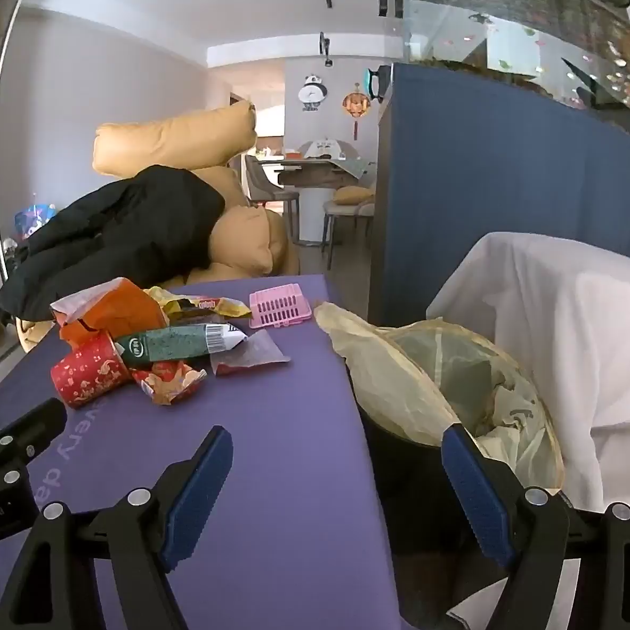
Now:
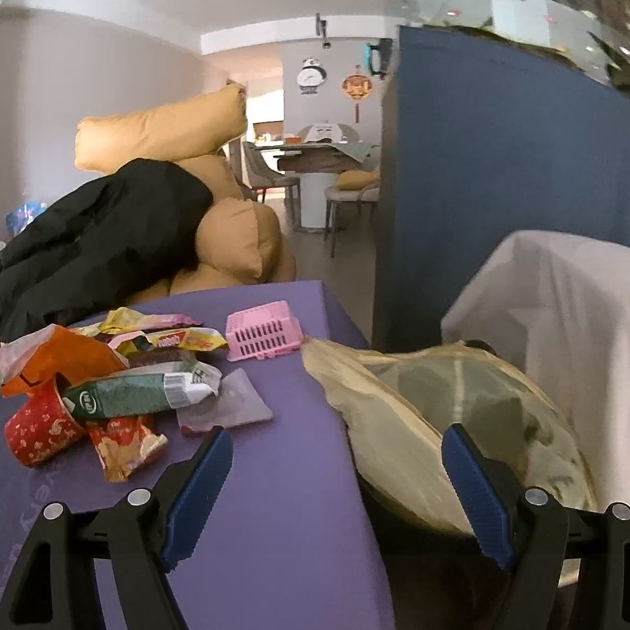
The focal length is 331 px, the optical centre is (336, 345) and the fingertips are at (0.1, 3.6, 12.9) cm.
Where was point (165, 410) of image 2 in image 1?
[203, 355]
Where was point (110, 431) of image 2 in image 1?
[154, 371]
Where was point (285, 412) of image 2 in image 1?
[299, 359]
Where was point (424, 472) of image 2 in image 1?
[410, 395]
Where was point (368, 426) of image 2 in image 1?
[366, 360]
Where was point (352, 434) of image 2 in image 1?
[353, 372]
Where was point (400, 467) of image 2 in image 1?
[390, 390]
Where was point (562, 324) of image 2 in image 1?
[523, 306]
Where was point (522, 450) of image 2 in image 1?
[489, 394]
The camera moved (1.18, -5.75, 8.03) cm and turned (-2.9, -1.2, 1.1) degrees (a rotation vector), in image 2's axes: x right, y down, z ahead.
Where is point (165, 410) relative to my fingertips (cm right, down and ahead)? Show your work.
In image 1: (203, 355)
Lens distortion: too large to triangulate
Depth by eye: about 27.4 cm
Right of the camera: about -16.0 cm
Down from the camera: about 6.1 cm
From the fingertips = (right, down, depth) - fingertips = (-16.0, 6.1, 27.4) - (0.1, 3.6, 12.9) = (-16.1, 2.5, 14.5) cm
Between the fingers? no
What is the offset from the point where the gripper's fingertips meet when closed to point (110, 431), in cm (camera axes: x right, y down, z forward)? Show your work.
In image 1: (154, 371)
Lens distortion: too large to triangulate
Depth by eye: about 22.0 cm
Right of the camera: about -18.8 cm
Down from the camera: about 7.2 cm
From the fingertips = (right, down, depth) - fingertips = (-18.8, 7.2, 22.0) - (0.1, 3.6, 12.9) = (-18.9, 3.6, 9.1) cm
Between the fingers? no
